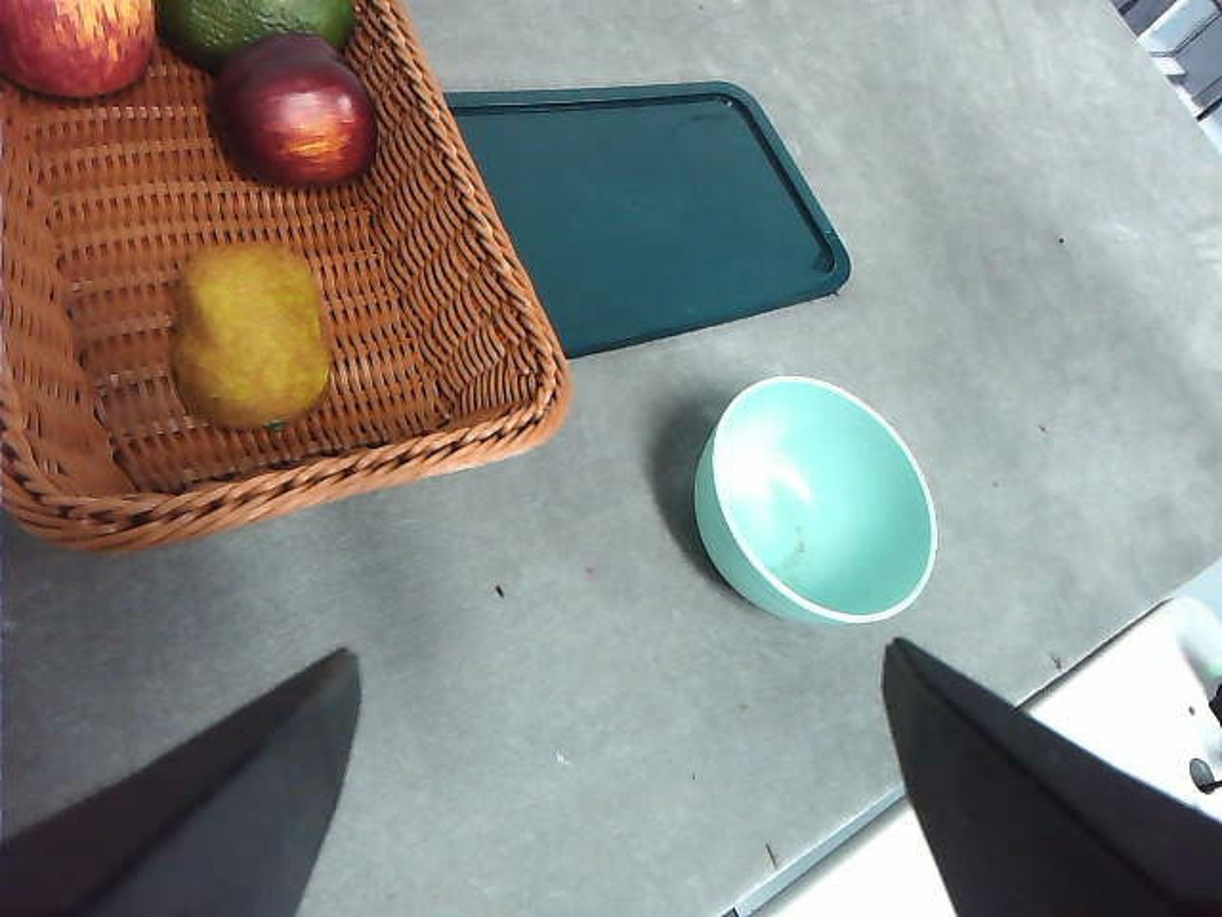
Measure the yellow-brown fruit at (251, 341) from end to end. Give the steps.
Physical size ≈ 7.0 cm
Edge pixels: (251, 243), (251, 426)
Apparent size = 426 − 243 = 183 px
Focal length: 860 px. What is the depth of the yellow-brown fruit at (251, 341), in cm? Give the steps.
Distance from the camera = focal length × physical size ÷ apparent size = 860 × 7.0 ÷ 183 = 32.9 cm
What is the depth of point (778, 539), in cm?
44.0
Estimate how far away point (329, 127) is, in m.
0.359
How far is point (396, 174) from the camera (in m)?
0.394
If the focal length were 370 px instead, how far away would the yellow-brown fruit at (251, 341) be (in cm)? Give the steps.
Distance from the camera = focal length × physical size ÷ apparent size = 370 × 7.0 ÷ 183 = 14.2 cm
